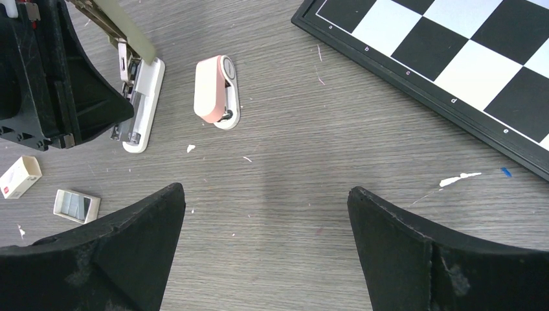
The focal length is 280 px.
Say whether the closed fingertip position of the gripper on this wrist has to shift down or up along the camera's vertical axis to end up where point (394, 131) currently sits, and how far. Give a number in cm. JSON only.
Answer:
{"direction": "up", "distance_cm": 3.9}

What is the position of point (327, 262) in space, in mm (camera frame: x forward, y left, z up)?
(224, -45, -83)

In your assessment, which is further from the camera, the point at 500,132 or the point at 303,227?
the point at 303,227

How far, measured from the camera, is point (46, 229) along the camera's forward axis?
0.347 metres

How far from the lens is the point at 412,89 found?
0.196 m

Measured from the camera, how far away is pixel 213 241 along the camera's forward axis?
262 millimetres

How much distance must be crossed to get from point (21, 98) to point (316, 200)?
8.51 inches

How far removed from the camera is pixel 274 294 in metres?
0.237

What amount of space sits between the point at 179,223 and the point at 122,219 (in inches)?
1.95

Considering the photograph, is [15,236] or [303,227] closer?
[303,227]

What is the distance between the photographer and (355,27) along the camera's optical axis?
0.215 m

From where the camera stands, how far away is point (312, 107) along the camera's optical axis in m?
0.242

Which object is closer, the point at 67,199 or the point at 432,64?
the point at 432,64

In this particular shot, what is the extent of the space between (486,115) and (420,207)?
0.245 ft

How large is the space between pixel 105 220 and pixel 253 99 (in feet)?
0.619

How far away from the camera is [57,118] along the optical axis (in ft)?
0.634

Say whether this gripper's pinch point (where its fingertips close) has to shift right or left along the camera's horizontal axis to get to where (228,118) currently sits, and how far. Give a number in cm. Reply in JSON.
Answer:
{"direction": "left", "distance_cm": 3.7}

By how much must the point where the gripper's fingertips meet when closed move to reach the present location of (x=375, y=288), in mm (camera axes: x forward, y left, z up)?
(-37, -45, -34)

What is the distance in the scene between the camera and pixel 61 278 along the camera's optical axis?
62mm

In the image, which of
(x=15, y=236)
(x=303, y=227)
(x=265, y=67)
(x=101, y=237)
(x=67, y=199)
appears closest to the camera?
(x=101, y=237)

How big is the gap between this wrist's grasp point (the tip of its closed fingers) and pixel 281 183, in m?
0.096

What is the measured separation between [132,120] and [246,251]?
6.80 inches

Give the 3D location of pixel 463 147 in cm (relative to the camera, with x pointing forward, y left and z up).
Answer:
(19.9, -13.8, 0.8)

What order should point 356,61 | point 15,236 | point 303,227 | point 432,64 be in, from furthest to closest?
point 15,236 → point 303,227 → point 356,61 → point 432,64

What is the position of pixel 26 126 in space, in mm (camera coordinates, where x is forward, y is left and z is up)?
(186, 165, 22)

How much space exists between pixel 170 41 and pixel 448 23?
26.3 cm

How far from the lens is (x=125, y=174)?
0.310m
